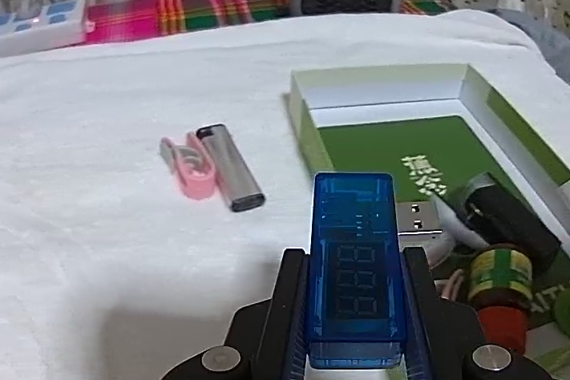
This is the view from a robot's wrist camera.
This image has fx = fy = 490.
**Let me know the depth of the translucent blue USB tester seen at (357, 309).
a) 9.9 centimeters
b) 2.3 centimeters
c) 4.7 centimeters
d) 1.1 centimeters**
a

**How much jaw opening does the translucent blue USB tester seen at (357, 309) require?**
2.1 centimeters.

